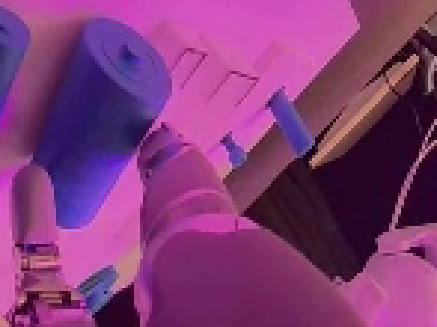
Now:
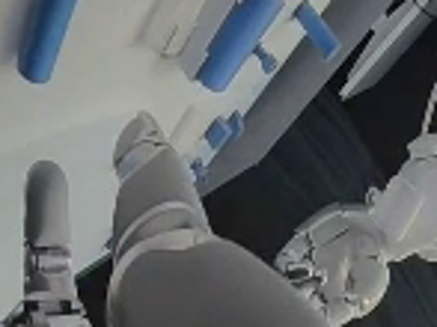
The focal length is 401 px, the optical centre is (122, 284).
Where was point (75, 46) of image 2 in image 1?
[10, 146]
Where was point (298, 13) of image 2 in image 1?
[271, 103]
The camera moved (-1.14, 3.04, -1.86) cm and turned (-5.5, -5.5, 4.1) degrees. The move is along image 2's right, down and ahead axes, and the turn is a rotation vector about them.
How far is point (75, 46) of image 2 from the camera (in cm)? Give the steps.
Match in image 1: (10, 146)
Lens distortion: too large to triangulate
Depth ~ 16.3 cm
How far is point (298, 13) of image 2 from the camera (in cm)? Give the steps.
Match in image 1: (271, 103)
Lens distortion: too large to triangulate
Depth ~ 27.3 cm
